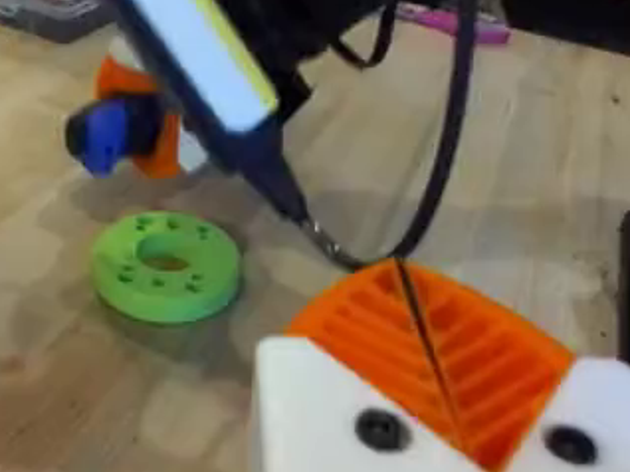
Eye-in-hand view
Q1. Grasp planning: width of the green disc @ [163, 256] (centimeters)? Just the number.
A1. 8.6

